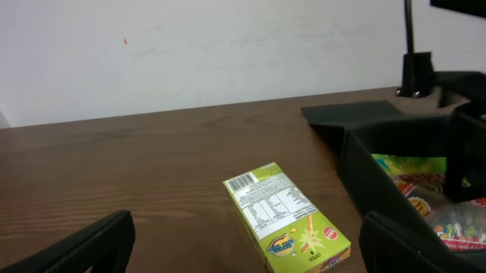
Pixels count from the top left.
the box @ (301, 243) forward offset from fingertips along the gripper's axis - 10.0 centimetres
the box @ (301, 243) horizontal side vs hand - Right
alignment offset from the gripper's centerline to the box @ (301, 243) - 5.5 centimetres to the right, then 12.9 centimetres down
